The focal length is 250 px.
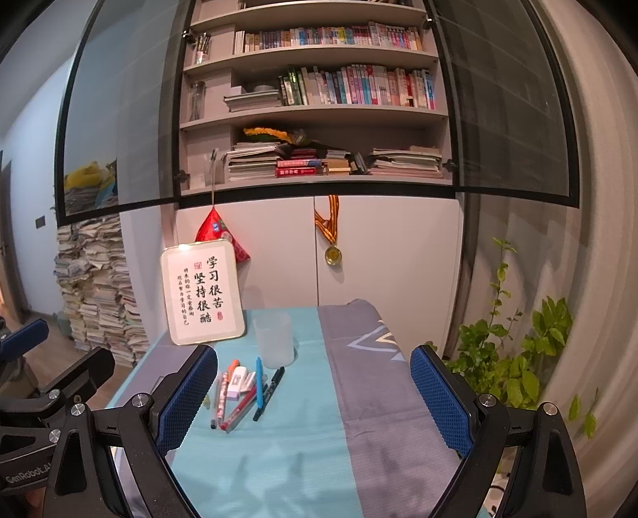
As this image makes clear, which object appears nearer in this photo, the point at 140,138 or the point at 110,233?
the point at 140,138

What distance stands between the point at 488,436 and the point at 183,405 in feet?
0.334

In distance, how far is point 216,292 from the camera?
1.867 ft

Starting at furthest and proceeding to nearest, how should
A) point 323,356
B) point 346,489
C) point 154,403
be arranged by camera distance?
point 323,356 > point 346,489 > point 154,403

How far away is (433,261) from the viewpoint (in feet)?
2.798

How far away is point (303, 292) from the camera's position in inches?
35.31

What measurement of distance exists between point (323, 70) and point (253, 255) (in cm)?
81.8

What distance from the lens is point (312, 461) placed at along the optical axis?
0.254 meters

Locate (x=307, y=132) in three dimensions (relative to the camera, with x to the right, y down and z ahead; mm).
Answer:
(-50, -552, 1009)

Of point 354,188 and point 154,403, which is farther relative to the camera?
point 354,188

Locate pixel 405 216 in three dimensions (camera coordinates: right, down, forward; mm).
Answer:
(292, -146, 816)

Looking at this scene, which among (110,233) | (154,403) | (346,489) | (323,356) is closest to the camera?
(154,403)

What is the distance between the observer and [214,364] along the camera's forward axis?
100 mm

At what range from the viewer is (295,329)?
1.999 ft

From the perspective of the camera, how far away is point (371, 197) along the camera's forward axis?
0.806 metres

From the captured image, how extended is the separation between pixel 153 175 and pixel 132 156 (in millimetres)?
147

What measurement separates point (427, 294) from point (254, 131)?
89.1 cm

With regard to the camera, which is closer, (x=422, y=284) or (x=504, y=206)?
(x=504, y=206)

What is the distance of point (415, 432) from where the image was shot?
0.285 metres

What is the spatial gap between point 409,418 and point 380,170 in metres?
0.831

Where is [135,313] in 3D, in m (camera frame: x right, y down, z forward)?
(-0.893, 0.250, 0.973)

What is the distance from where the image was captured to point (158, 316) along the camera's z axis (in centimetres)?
86.7

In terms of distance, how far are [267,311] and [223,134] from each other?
67.9cm
